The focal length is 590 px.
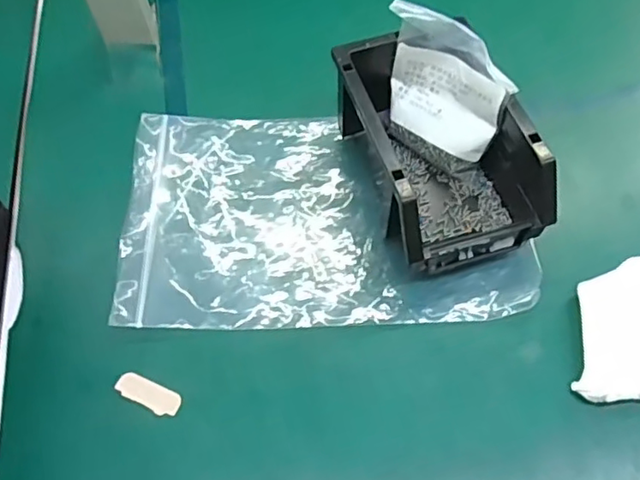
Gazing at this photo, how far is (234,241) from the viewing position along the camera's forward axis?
413mm

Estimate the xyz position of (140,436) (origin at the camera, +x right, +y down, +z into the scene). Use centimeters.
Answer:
(-10.6, 11.6, 35.1)

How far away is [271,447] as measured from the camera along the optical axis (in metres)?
0.347

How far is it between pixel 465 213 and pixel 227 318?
179 millimetres

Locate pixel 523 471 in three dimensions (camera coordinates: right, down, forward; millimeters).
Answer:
(115, 132, 340)

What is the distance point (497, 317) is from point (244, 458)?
0.179 meters

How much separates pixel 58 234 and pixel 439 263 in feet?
0.865

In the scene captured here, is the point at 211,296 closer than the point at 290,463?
No

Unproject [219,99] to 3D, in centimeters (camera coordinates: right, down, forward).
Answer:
(-8.4, -11.7, 49.7)

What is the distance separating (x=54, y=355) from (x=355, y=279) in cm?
19.7

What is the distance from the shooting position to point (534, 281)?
39.4 centimetres

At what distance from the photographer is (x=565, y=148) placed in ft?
1.460

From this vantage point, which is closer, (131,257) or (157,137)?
(131,257)

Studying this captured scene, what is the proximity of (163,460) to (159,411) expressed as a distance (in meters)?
0.029

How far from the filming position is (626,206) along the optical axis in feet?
1.417

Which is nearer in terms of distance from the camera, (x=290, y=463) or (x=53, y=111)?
(x=290, y=463)

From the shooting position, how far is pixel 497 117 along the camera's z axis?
1.285 feet

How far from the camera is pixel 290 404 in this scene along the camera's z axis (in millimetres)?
358

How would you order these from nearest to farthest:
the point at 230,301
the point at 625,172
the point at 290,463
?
the point at 290,463 < the point at 230,301 < the point at 625,172

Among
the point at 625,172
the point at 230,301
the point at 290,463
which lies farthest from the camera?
the point at 625,172

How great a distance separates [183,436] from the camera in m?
0.352

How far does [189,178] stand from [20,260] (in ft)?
0.428

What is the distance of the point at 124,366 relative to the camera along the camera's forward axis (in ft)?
1.214
